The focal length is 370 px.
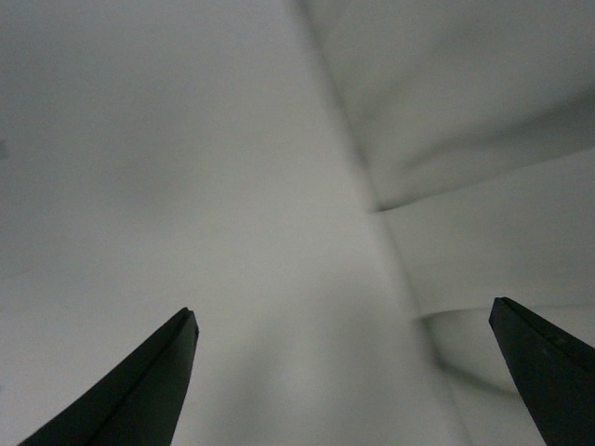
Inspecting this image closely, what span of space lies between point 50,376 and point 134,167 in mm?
119

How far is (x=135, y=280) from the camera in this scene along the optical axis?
0.206 metres

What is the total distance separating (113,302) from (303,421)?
0.135 metres

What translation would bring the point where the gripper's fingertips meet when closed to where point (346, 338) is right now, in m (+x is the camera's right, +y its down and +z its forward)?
(0.026, 0.056, 0.160)

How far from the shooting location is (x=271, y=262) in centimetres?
24.7

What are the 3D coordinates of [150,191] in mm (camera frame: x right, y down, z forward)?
(-89, -21, 221)

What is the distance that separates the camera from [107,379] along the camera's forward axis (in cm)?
7.4

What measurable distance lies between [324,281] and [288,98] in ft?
0.468

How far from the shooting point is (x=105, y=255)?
0.202 m

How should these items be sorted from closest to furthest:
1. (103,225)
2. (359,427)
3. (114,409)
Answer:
(114,409), (103,225), (359,427)

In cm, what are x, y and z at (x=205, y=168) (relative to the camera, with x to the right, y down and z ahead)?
(-6.0, -3.8, 24.2)

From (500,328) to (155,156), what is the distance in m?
0.206

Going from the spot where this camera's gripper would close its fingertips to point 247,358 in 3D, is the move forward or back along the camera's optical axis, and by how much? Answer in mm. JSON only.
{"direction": "forward", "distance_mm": 123}

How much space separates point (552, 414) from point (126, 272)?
19.6 centimetres

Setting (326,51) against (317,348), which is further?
(326,51)

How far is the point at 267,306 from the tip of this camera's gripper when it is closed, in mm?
143

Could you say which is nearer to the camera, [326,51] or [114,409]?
[114,409]

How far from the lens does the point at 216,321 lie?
221 mm

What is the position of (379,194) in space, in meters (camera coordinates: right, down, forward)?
(0.064, -0.026, 0.289)

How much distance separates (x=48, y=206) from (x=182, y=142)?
85 millimetres

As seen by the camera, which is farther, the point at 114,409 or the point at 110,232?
the point at 110,232

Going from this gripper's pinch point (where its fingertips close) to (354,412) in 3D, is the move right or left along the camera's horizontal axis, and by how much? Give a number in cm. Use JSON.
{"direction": "right", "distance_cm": 3.1}

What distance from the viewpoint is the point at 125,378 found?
0.074m

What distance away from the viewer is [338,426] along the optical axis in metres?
0.241

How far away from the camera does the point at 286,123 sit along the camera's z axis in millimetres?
281

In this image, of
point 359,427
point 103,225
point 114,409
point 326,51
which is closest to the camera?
point 114,409

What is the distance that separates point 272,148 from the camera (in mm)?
270
